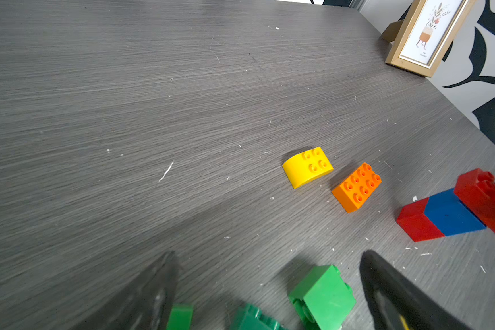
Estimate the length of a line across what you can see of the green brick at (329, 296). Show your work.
Actual size ≈ 5.0 cm
Edges: (299, 316), (347, 285)
Size in the image = √((347 - 299)² + (316 - 285)²) = 57 px
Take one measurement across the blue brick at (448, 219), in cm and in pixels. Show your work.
Actual size ≈ 3.8 cm
Edges: (438, 228), (465, 205)
Size in the image = √((465 - 438)² + (228 - 205)²) = 35 px
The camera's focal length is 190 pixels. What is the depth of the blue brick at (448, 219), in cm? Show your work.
Depth = focal length × actual size / size in the image = 190 × 3.8 / 35 = 20.6 cm
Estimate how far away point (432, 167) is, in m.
0.34
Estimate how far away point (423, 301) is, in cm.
6.4
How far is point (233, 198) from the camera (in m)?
0.20
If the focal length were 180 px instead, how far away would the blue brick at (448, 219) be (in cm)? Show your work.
Depth = focal length × actual size / size in the image = 180 × 3.8 / 35 = 19.5 cm
